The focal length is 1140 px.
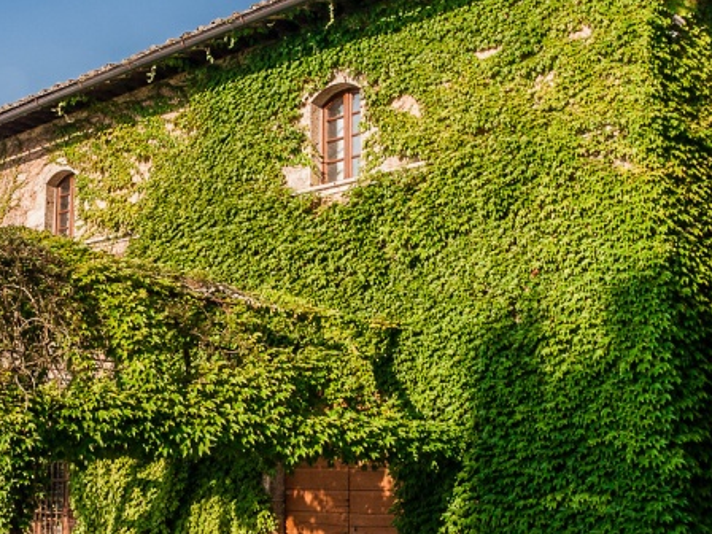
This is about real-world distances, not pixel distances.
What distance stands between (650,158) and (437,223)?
6.96 ft

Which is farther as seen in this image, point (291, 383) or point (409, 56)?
point (409, 56)

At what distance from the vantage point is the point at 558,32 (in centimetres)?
1147

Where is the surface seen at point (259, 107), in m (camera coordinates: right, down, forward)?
(-1.13, -1.87, 13.39)

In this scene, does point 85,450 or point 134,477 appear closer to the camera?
point 85,450

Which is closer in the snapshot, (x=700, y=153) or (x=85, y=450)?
(x=85, y=450)

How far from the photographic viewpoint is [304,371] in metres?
10.5

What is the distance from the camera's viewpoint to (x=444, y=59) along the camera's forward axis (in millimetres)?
12071

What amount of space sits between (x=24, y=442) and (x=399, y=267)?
5.25 metres

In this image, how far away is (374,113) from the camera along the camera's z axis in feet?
40.9

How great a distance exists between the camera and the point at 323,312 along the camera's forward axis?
11.4 meters

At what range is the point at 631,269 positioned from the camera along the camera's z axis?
34.5 feet

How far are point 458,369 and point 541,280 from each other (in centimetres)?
117

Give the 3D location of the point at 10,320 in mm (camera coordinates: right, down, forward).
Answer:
(-2663, 409, 8565)

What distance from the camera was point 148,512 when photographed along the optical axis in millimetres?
13652

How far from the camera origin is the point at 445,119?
39.1 ft

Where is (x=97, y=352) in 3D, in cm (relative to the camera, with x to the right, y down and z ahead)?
(-220, 73, 958)

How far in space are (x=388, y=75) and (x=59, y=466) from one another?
692 cm

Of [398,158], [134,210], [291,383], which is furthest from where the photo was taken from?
[134,210]

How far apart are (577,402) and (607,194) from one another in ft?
6.24

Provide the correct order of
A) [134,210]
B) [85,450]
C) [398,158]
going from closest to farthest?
[85,450]
[398,158]
[134,210]

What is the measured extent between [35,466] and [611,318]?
5.35 metres

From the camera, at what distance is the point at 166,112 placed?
14.4 m
